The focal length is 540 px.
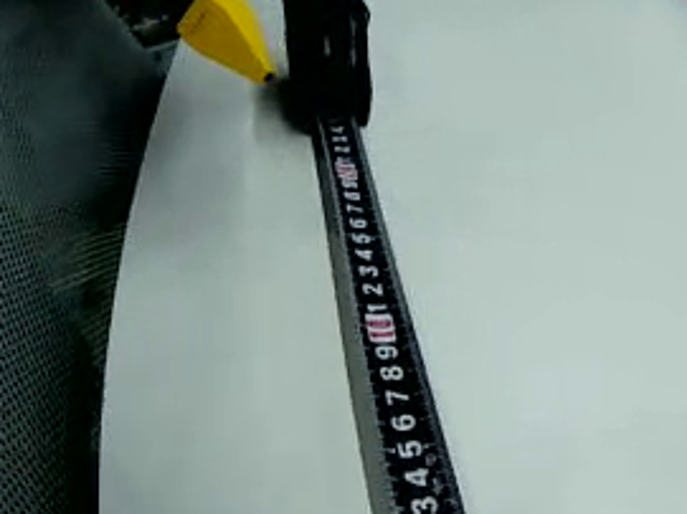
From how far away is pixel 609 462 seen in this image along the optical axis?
0.544ft

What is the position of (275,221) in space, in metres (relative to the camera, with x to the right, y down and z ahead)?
(-0.034, -0.018, 0.265)

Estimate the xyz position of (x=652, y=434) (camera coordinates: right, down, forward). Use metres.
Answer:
(0.116, 0.064, 0.170)

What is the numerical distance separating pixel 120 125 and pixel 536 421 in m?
0.316

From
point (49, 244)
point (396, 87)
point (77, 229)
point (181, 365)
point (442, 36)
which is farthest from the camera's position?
point (442, 36)

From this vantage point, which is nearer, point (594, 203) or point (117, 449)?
point (117, 449)

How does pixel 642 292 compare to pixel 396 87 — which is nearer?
pixel 642 292

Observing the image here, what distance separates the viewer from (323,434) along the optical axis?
18.7cm

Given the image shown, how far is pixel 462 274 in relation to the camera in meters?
0.231

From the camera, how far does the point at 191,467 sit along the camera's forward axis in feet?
0.603

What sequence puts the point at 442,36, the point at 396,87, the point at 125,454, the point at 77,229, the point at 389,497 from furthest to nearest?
the point at 442,36 > the point at 396,87 > the point at 77,229 > the point at 125,454 > the point at 389,497

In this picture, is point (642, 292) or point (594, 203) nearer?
point (642, 292)

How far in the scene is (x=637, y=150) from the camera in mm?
286

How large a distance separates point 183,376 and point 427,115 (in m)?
0.206

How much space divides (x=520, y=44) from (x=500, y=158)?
0.518 feet

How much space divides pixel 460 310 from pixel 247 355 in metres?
0.089

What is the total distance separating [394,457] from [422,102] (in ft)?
0.767

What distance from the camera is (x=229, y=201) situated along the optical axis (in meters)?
0.280

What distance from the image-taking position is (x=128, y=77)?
363mm

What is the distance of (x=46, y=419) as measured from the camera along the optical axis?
20.1 cm

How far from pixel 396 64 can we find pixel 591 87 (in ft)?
0.450

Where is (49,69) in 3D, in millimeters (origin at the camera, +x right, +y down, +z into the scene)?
(-185, -122, 287)

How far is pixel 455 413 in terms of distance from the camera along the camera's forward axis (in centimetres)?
18.7
